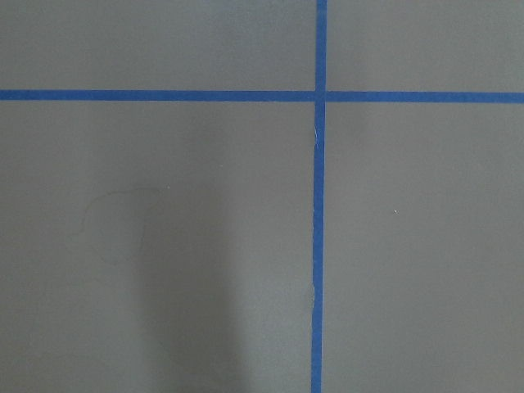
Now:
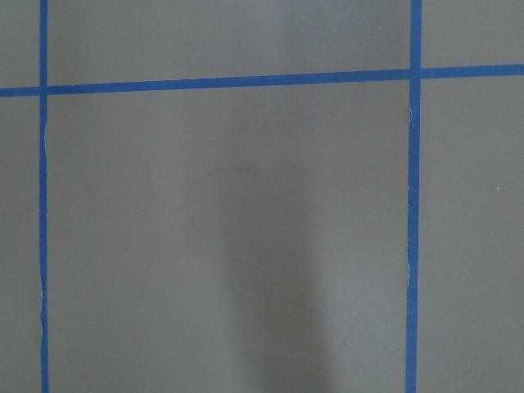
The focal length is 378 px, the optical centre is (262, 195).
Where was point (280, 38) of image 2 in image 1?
[185, 52]
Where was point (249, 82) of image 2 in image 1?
[151, 96]
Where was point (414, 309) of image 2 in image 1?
[319, 331]
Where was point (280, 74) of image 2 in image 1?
[185, 90]
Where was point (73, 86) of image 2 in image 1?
out of view
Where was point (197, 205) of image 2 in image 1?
[95, 227]
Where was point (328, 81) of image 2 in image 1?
[235, 99]
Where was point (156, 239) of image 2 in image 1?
[48, 265]
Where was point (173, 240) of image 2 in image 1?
[68, 265]
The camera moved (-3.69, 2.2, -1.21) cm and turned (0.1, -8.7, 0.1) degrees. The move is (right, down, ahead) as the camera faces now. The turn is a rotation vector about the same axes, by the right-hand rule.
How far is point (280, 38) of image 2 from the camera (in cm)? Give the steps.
In image 1: (185, 52)
Lens distortion: small
Without the rotation = (185, 52) rotated by (-0.1, 8.7, -0.1) degrees = (243, 56)
Parallax in x = 243 - 280 = -37 px
Pixels from centre = 243 - 262 = -19 px
Depth = (focal length * move right - pixels from centre * move ahead) / parallax = (378 * (-3.69) - (-19) * (-1.21)) / (-37) = (-1394.82 - 22.99) / (-37) = -1417.81 / (-37) = 38.3 cm
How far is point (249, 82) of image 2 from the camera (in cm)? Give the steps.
In image 1: (151, 96)
Lens distortion: small
Without the rotation = (151, 96) rotated by (-0.1, 8.7, -0.1) degrees = (211, 100)
Parallax in x = 211 - 249 = -38 px
Pixels from centre = 211 - 262 = -51 px
Depth = (focal length * move right - pixels from centre * move ahead) / parallax = (378 * (-3.69) - (-51) * (-1.21)) / (-38) = (-1394.82 - 61.71) / (-38) = -1456.53 / (-38) = 38.3 cm
